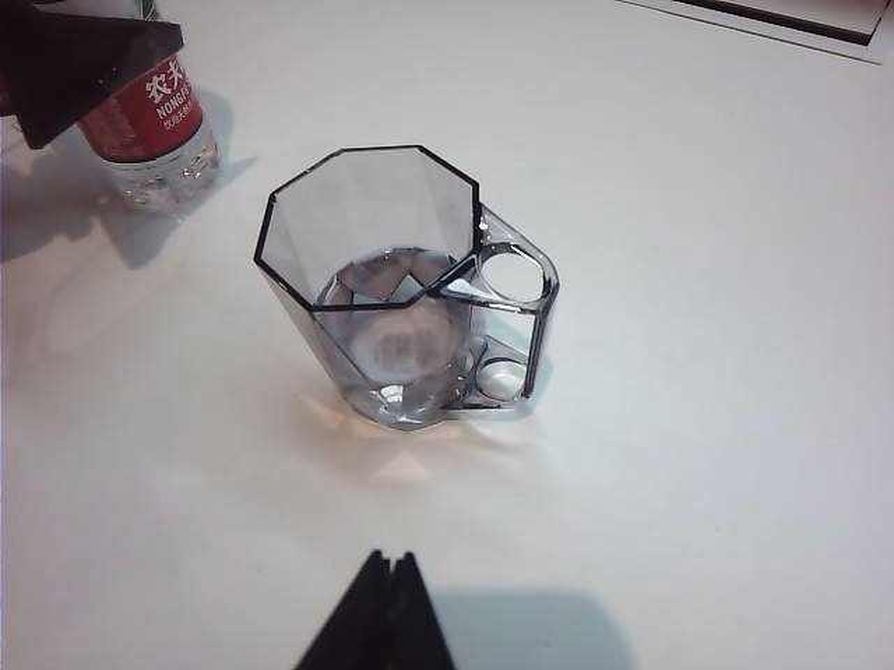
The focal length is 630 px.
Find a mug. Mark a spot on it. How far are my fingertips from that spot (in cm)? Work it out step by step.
Where the fingertips would meet: at (395, 580), depth: about 9.6 cm
Mug: at (380, 243), depth: about 27.3 cm
Forward = object depth - fingertip depth = 27.3 - 9.6 = 17.7 cm
Right of the fingertips: about -2.3 cm
Down from the fingertips: about -7.6 cm
Distance = sqrt(forward^2 + right^2 + down^2) = sqrt(17.7^2 + (-2.3)^2 + (-7.6)^2) = 19.4 cm
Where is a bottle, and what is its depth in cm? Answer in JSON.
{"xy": [150, 133], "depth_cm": 33.1}
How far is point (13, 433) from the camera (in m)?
0.300
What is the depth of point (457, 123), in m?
0.401
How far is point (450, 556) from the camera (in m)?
0.252
